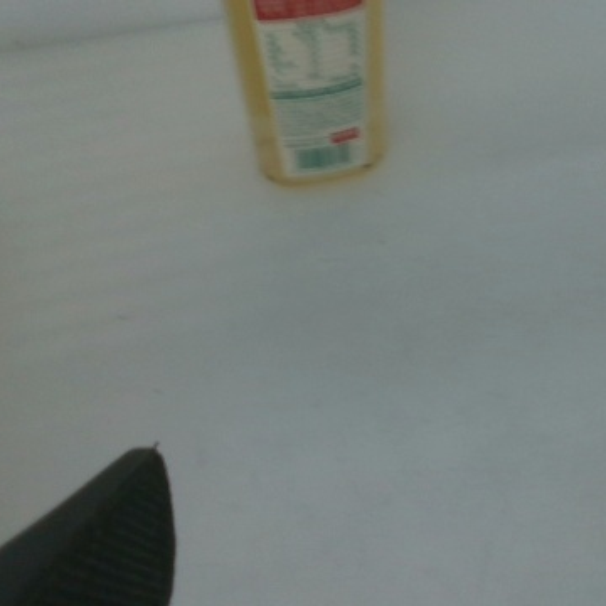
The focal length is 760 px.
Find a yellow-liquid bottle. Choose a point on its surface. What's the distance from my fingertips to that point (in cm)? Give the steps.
Where the fingertips would meet: at (409, 491), depth ≈ 11.9 cm
Yellow-liquid bottle: at (307, 41), depth ≈ 27.3 cm
Ahead = object depth - fingertip depth = 27.3 - 11.9 = 15.4 cm
Right of the fingertips ≈ -3.2 cm
Down from the fingertips ≈ -12.4 cm
Straight-line distance = sqrt(ahead^2 + right^2 + down^2) = sqrt(15.4^2 + (-3.2)^2 + (-12.4)^2) = 20.0 cm
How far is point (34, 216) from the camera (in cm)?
34.4
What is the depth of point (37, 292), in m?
0.320
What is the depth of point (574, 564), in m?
0.252
